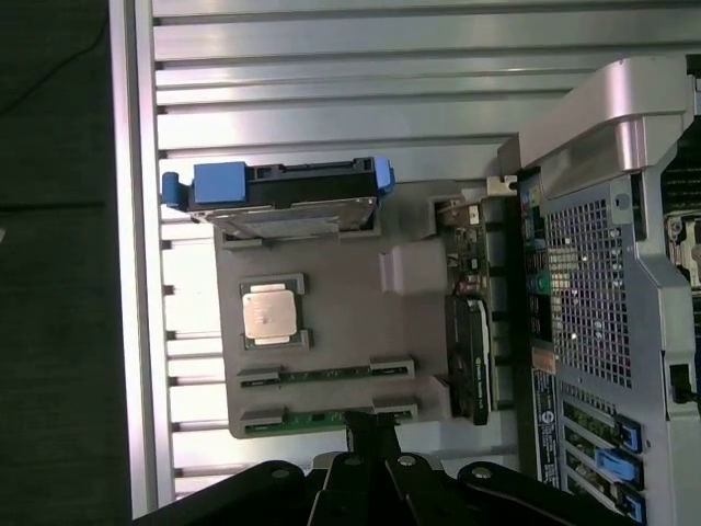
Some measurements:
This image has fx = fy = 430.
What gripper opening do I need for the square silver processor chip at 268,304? That'd be about 0.043 m.
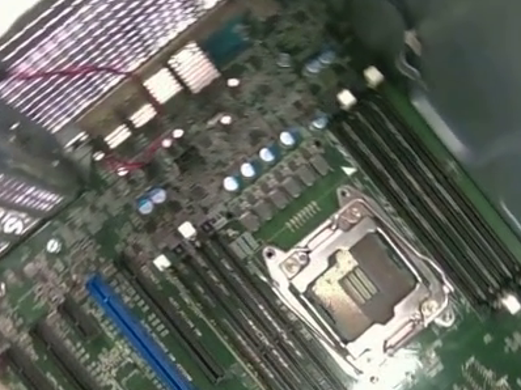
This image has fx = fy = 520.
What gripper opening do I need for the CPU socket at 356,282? That'd be about 0.083 m.
